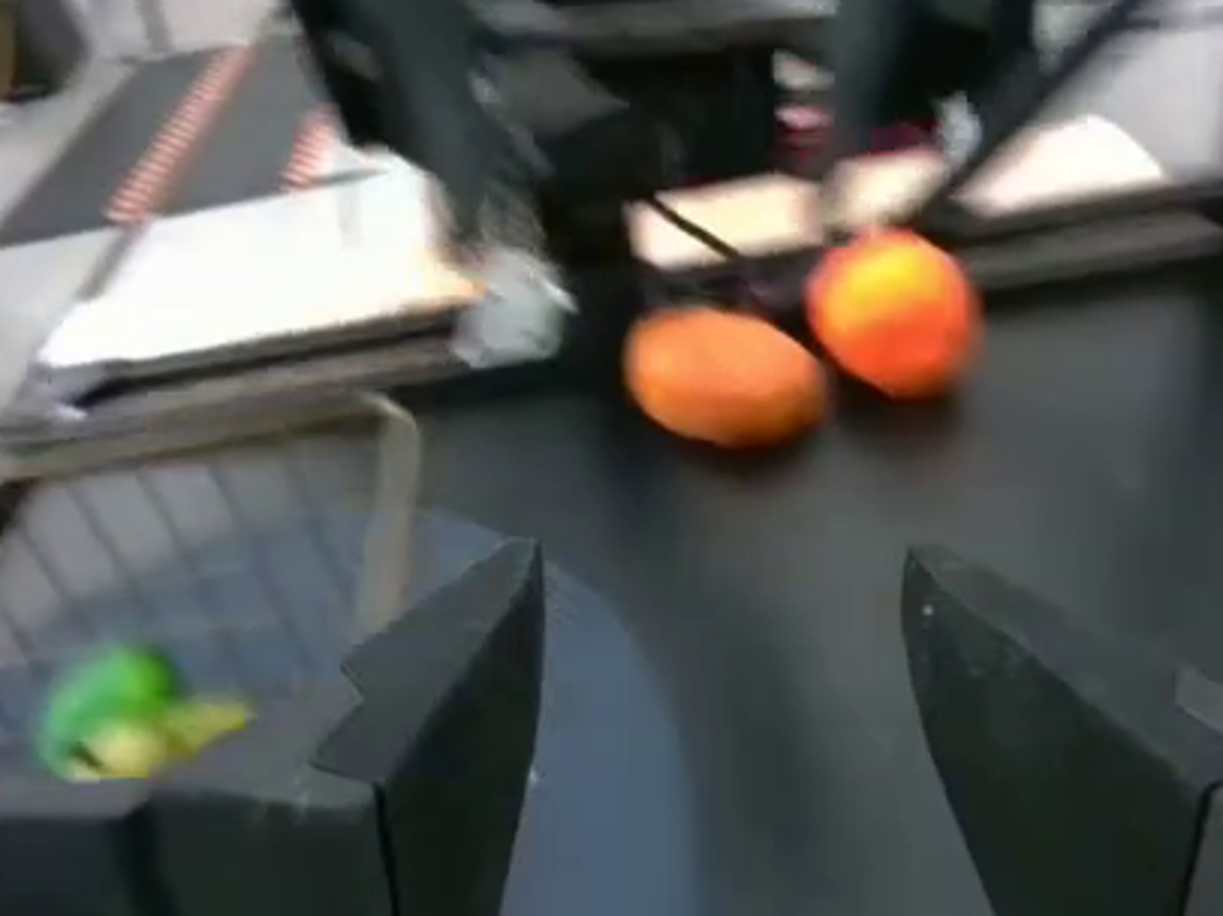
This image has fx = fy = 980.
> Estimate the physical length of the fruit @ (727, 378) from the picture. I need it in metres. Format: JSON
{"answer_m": 0.101}
